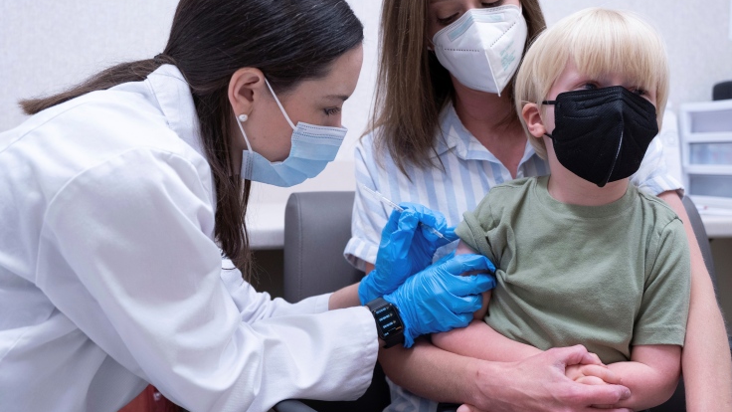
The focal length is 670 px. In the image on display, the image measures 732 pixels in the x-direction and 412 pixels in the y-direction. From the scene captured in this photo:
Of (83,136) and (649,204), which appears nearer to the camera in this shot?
(83,136)

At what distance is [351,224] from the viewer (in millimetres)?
1504

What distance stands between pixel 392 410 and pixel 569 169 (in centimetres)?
60

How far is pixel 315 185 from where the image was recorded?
222cm

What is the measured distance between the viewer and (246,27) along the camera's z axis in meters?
1.10

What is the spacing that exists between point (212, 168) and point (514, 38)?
2.17 feet

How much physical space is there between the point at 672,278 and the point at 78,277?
0.95 metres

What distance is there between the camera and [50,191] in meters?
0.89

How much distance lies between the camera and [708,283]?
1.21 m

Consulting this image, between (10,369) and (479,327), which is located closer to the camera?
(10,369)

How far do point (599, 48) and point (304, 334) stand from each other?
71 cm

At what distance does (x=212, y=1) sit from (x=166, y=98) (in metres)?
0.18

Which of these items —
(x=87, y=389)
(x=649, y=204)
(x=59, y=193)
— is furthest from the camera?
(x=649, y=204)

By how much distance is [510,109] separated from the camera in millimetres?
1482

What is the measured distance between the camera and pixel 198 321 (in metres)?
1.00

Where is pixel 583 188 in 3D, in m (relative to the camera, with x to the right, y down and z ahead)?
(0.38, -0.03, 1.18)

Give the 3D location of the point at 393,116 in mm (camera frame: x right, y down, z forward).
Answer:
(59, -191, 1425)

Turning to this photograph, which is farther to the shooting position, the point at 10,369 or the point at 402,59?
the point at 402,59

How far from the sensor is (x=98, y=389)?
1.11m

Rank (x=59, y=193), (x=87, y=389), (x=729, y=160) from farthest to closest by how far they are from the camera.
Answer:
(x=729, y=160), (x=87, y=389), (x=59, y=193)

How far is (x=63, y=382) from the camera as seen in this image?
1.02 m

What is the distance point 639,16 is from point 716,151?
1.48 meters

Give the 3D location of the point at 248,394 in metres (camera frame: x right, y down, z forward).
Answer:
(-0.18, 0.29, 1.04)
